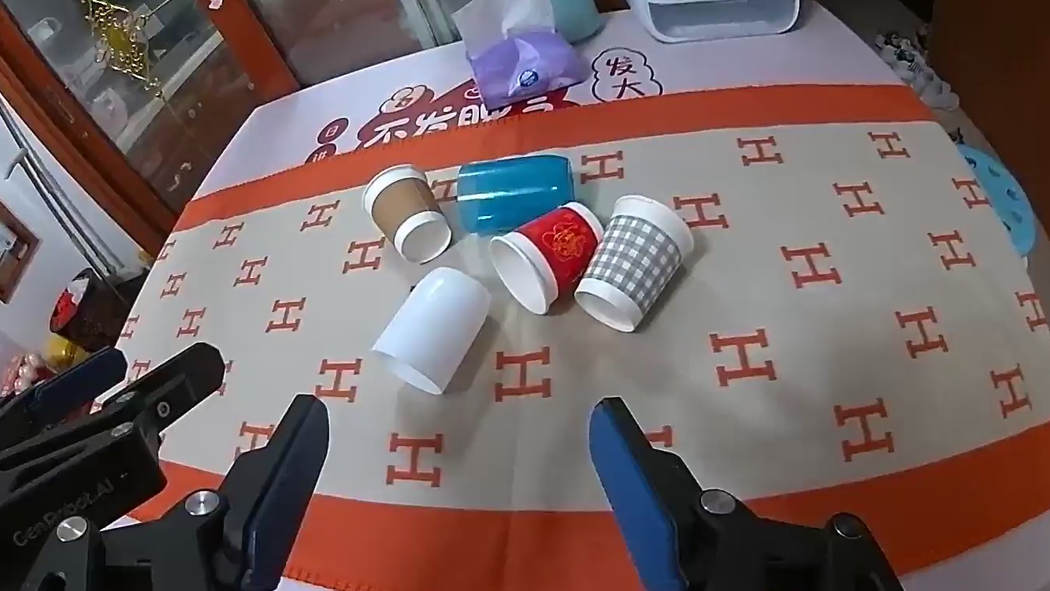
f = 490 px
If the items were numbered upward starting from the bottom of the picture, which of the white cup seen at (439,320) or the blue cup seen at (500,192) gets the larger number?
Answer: The blue cup.
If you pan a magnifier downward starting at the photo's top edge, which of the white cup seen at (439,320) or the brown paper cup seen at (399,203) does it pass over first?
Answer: The brown paper cup.
